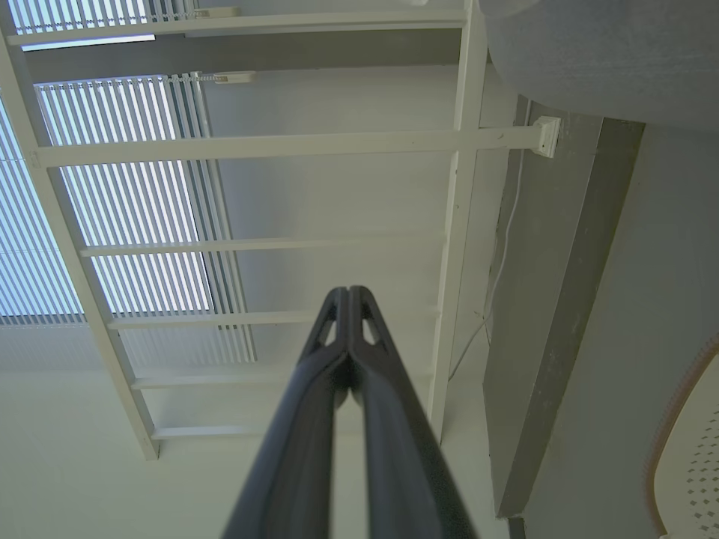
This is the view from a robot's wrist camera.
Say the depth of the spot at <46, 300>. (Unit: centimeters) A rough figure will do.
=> The depth is 100 cm.
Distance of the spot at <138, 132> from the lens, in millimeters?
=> Close to 751 mm.
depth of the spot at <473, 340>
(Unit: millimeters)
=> The camera is 1024 mm from the spot at <473, 340>.
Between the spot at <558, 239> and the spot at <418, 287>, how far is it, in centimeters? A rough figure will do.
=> Around 44 cm.
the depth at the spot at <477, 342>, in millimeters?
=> I'd estimate 1003 mm.
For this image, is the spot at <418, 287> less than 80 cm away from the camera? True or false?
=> false
